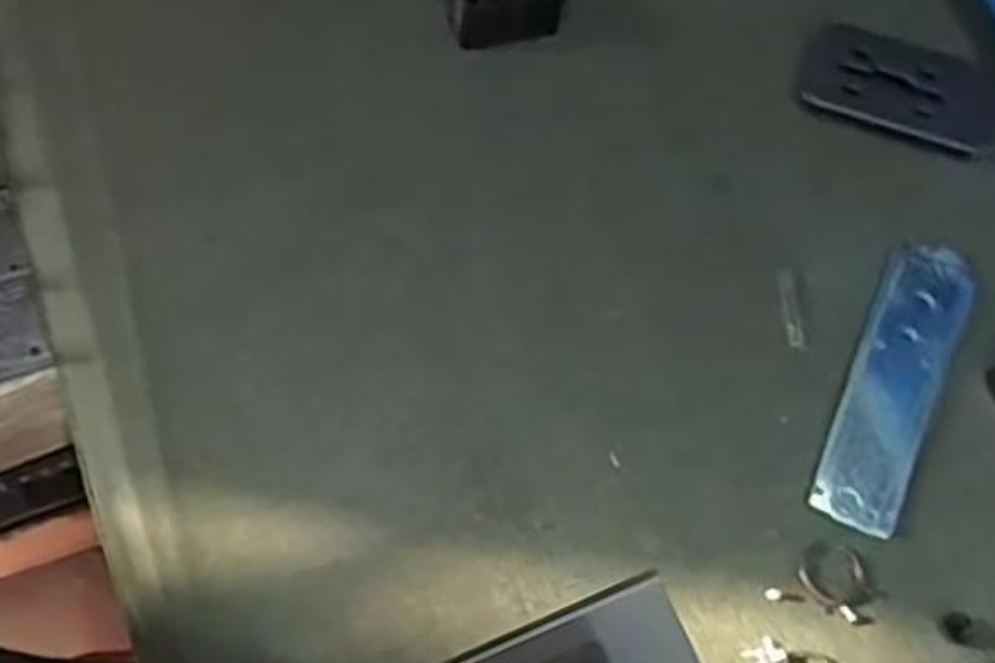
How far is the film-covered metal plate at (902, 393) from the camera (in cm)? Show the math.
Opposite edges: (942, 248), (844, 529)
Physical span: about 12.9 cm
Span in pixels = sqrt((942 - 844)^2 + (529 - 248)^2) = 298 px
Focal length: about 1090 px
Depth = focal length * physical span / span in pixels = 1090 * 12.9 / 298 = 47.2 cm
